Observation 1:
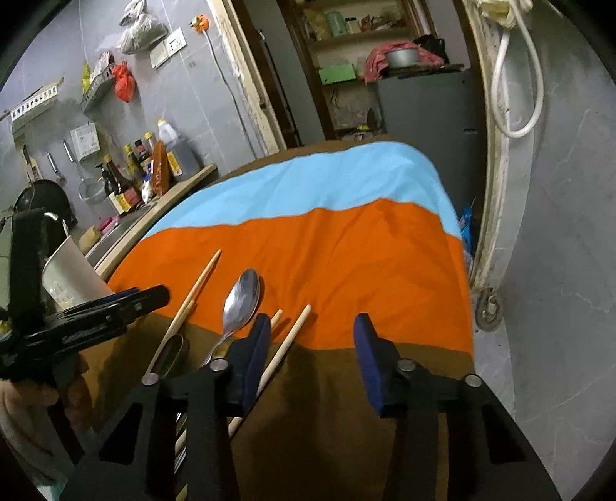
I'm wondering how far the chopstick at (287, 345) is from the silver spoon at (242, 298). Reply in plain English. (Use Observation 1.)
The segment joining the silver spoon at (242, 298) and the chopstick at (287, 345) has a length of 2.2 inches.
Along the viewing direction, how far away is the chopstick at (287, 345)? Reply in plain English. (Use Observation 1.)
The depth at the chopstick at (287, 345) is 5.7 inches.
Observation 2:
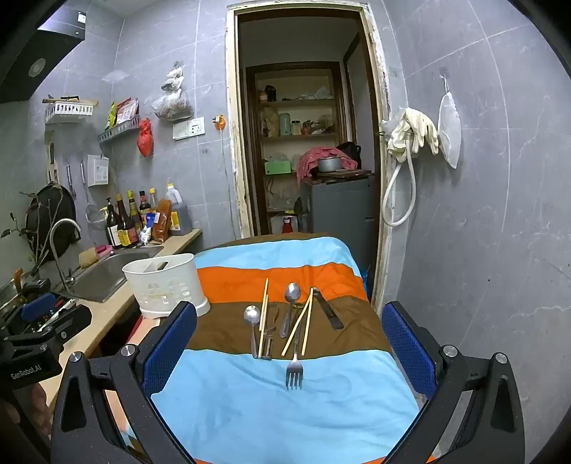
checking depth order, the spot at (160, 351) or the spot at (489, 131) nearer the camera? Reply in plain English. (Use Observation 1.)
In the depth comparison of the spot at (160, 351) and the spot at (489, 131), the closer one is the spot at (160, 351).
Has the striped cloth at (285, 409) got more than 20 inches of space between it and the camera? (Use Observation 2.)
no
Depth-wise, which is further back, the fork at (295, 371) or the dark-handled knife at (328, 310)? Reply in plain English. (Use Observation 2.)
Ranking the fork at (295, 371) and the dark-handled knife at (328, 310) by depth, the farther comes out as the dark-handled knife.
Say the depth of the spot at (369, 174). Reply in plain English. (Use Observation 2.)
The photo places the spot at (369, 174) at a depth of 54.3 inches.
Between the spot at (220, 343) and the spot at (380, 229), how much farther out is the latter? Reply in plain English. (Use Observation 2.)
Depth-wise, the spot at (380, 229) exceeds the spot at (220, 343) by 29.4 inches.
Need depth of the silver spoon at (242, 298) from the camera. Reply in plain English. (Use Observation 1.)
The estimated depth of the silver spoon at (242, 298) from the camera is 7.0 inches.
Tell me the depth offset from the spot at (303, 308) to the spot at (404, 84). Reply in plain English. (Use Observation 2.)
The distance from the camera to the spot at (404, 84) minus the distance to the spot at (303, 308) comes out to 12.6 inches.
